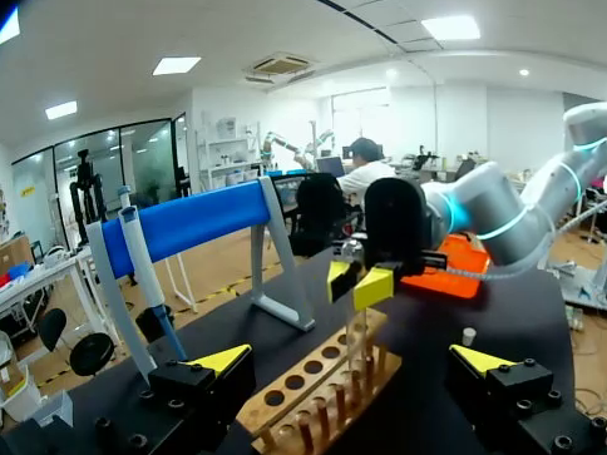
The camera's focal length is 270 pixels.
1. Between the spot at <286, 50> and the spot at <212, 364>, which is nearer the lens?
spot at <212, 364>
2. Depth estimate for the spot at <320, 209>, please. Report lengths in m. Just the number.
1.64
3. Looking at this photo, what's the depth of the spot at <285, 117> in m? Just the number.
5.61
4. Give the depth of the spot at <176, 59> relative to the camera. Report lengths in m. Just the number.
2.73
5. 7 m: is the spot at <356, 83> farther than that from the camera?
no
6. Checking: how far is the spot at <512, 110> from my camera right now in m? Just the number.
3.41
